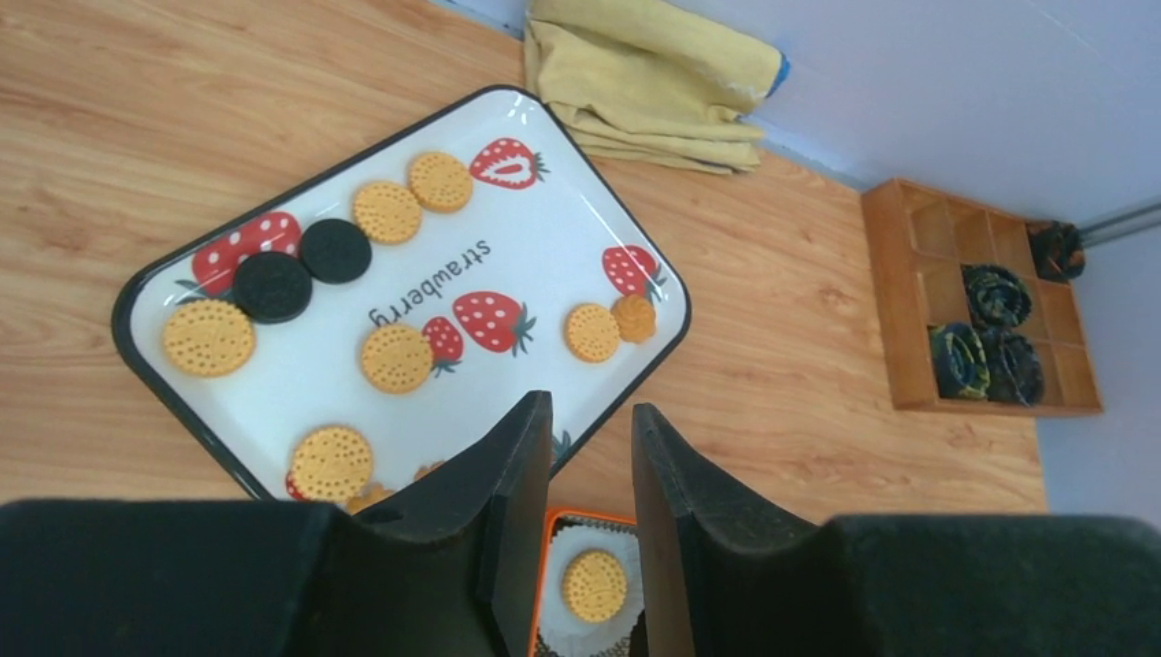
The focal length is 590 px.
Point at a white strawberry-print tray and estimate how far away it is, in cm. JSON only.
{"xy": [545, 249], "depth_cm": 48.5}
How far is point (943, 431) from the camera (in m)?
0.67
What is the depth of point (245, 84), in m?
0.41
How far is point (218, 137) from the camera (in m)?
0.39
